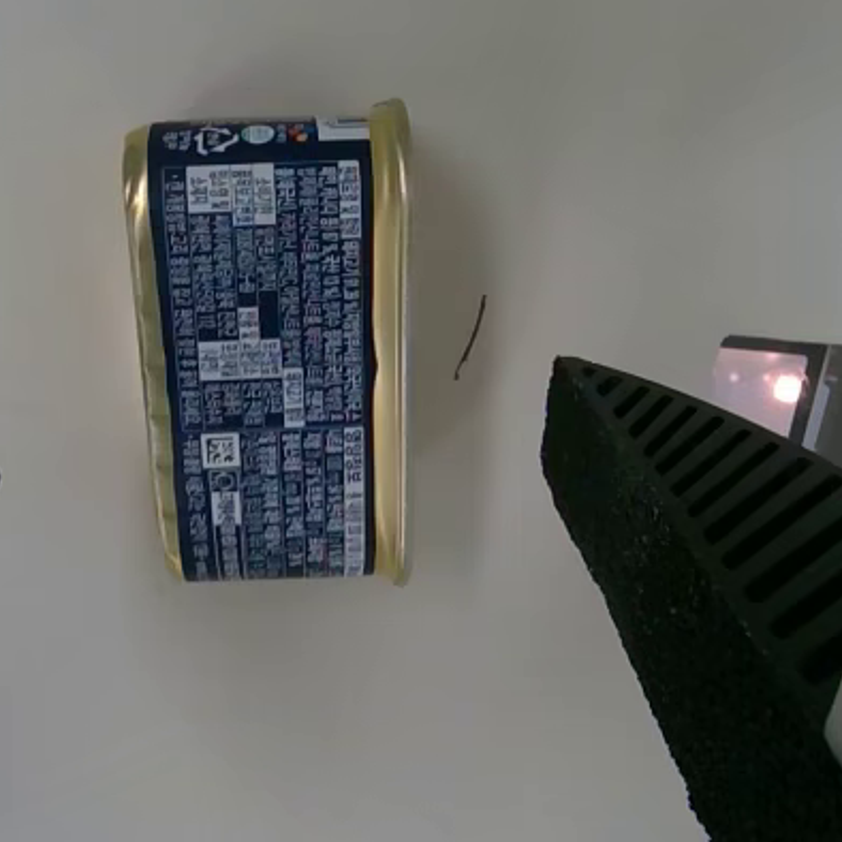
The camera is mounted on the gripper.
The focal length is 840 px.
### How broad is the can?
49 mm

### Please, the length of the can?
89 mm

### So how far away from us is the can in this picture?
148 mm

